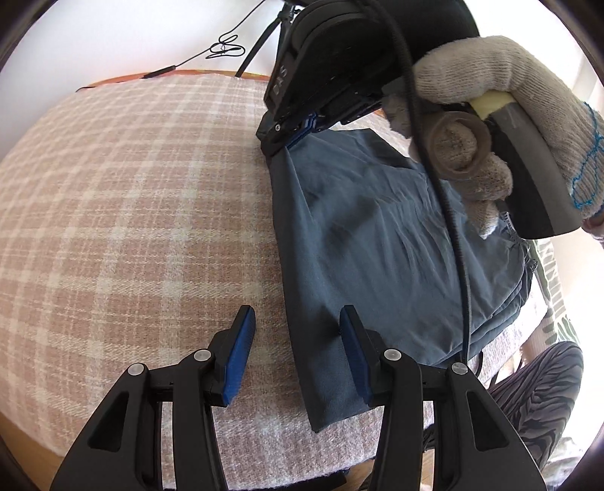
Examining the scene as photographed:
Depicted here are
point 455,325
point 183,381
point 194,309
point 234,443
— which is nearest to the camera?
point 183,381

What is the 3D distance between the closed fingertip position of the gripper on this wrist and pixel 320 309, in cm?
1.4

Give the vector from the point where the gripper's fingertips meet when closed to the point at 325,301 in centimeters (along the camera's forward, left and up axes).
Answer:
(0.2, -1.6, 0.5)

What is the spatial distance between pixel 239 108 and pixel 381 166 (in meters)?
0.235

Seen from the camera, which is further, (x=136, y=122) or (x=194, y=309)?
(x=136, y=122)

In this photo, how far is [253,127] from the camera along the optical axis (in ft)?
0.913

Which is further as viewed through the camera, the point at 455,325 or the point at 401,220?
the point at 401,220

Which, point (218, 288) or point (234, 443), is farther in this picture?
point (218, 288)

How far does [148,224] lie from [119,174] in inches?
3.30

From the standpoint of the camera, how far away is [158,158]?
196 millimetres

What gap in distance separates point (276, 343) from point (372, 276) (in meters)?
0.083

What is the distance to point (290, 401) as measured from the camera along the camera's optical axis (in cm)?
11.4

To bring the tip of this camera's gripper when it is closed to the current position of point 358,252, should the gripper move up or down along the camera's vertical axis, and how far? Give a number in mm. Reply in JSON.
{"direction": "up", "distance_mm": 33}

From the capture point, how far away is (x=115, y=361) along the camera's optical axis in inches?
3.55

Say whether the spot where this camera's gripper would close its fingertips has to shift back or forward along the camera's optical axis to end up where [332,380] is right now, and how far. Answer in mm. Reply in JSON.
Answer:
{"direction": "back", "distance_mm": 23}

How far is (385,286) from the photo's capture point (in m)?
0.162

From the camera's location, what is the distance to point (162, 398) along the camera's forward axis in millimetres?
61

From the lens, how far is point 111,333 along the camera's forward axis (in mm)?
98

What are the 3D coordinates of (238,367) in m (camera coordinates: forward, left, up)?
(0.084, 0.024, -0.048)

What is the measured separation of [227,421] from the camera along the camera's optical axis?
96 millimetres

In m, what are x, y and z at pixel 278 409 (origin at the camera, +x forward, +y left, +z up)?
(0.109, 0.011, -0.090)

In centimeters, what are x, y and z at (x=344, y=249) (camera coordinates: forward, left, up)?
(16.8, -3.5, 0.1)

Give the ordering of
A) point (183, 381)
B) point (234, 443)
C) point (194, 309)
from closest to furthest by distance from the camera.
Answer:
point (183, 381), point (234, 443), point (194, 309)

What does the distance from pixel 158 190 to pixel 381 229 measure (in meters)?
0.198

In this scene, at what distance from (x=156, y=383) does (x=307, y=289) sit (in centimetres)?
9.2

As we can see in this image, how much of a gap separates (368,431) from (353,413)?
0.109 feet

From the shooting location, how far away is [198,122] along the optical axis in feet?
0.829
